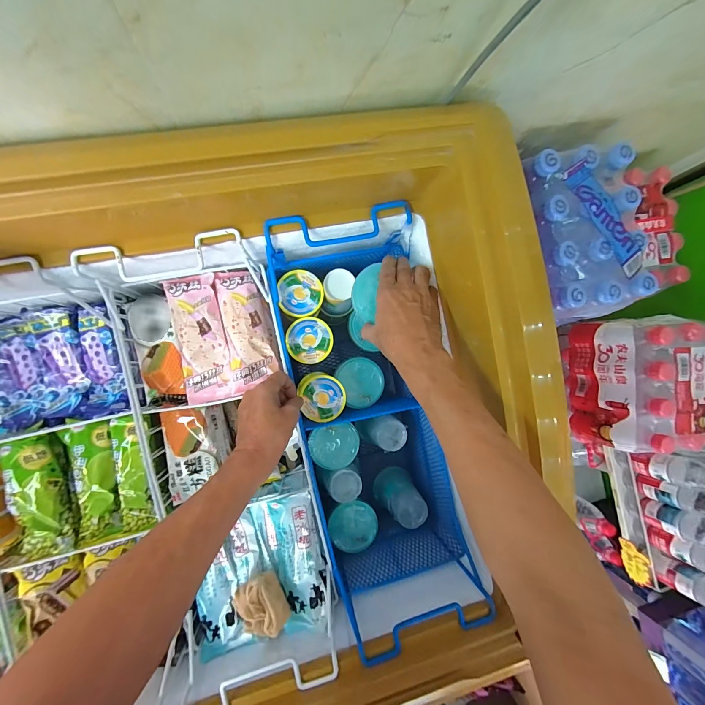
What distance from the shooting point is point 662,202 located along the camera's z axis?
0.589 meters

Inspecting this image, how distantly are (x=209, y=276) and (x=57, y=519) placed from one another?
40.2cm

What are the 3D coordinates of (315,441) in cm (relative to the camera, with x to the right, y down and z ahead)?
(-6.3, 15.5, 56.9)

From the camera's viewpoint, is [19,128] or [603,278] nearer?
[19,128]

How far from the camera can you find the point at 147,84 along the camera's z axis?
0.893 feet

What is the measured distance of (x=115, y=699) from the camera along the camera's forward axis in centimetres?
22.5

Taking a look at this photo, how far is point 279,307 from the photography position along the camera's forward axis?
20.32 inches

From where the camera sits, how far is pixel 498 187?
34.6cm

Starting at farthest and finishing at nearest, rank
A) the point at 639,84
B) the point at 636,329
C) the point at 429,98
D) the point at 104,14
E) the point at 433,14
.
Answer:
1. the point at 636,329
2. the point at 639,84
3. the point at 429,98
4. the point at 433,14
5. the point at 104,14

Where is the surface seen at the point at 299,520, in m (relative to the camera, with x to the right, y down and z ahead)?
(-0.079, 0.249, 0.487)

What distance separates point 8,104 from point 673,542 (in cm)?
127.4

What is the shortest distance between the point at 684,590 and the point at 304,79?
46.67 inches

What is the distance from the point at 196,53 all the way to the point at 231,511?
1.333ft

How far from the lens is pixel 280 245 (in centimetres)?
43.4

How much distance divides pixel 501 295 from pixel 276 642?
0.548m

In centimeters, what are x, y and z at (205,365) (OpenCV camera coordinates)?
(-21.9, 2.0, 49.0)

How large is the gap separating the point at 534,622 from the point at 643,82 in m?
0.615

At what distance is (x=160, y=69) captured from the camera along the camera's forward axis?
264mm

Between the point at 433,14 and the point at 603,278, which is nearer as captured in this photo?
the point at 433,14

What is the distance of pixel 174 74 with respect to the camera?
271 millimetres

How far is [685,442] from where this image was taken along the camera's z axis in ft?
1.783

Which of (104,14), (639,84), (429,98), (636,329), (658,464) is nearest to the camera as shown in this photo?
(104,14)

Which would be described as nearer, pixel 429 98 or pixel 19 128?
pixel 19 128
